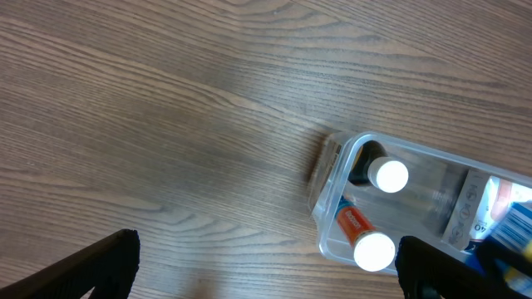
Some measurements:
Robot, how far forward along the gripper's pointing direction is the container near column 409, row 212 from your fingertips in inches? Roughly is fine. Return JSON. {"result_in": 9}
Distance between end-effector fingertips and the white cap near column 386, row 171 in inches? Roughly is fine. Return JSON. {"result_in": 7}
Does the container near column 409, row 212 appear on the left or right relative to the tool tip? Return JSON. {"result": "right"}
